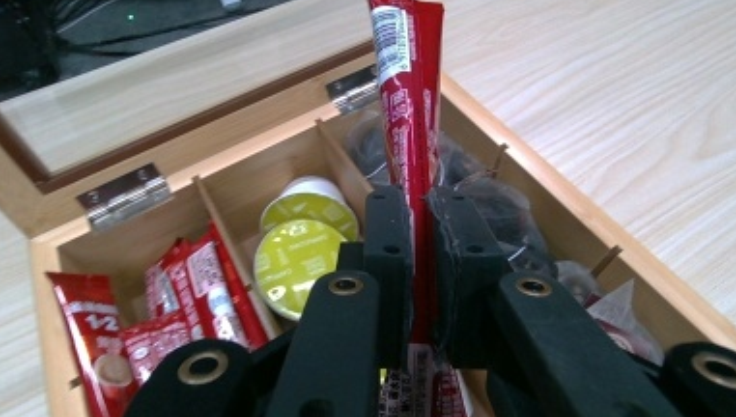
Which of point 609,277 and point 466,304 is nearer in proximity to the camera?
point 466,304

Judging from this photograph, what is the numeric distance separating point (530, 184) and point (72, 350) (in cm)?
20.6

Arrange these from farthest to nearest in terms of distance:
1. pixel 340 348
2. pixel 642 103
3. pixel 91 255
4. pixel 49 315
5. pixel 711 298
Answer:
1. pixel 642 103
2. pixel 711 298
3. pixel 91 255
4. pixel 49 315
5. pixel 340 348

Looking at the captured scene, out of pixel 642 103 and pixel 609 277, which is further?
pixel 642 103

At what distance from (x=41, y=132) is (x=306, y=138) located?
0.13m

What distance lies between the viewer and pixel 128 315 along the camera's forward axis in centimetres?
23.2

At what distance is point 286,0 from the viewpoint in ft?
0.99

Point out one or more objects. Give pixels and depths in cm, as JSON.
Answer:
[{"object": "capsules", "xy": [298, 250], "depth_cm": 21.5}, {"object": "red stick packet", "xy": [408, 85], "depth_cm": 11.2}]

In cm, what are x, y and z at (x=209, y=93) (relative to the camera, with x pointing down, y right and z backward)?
(-6.4, -8.8, -23.3)

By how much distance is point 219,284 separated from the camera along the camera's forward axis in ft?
0.60

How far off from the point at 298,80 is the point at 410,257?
0.17m

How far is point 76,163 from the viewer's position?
201mm

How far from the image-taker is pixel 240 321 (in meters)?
0.18

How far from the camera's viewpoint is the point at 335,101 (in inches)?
9.33

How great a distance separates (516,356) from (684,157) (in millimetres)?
307

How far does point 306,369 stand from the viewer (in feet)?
0.18

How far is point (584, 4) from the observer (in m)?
0.40

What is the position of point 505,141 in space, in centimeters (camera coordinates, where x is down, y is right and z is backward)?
(-3.4, 6.9, -21.0)
